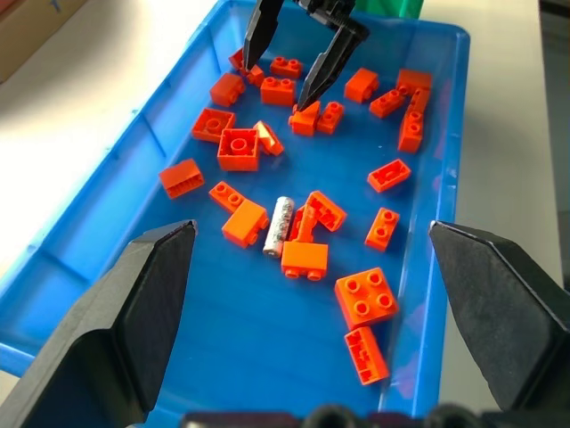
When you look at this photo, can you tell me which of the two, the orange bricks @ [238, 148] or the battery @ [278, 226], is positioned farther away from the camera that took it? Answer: The orange bricks
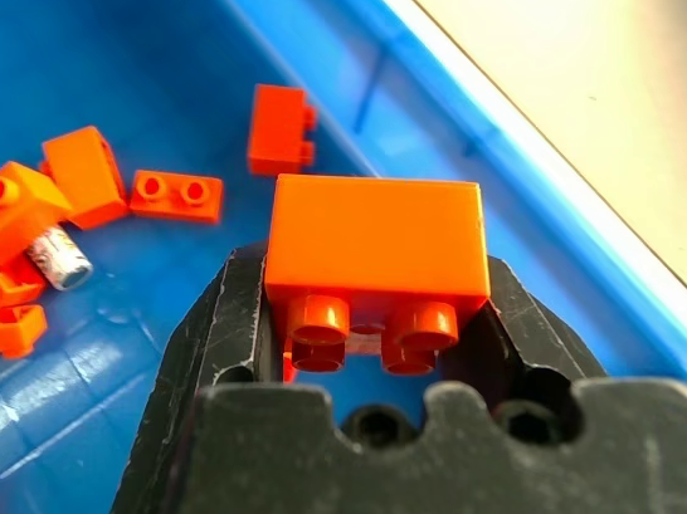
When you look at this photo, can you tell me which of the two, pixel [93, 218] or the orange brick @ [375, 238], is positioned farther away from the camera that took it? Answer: Pixel [93, 218]
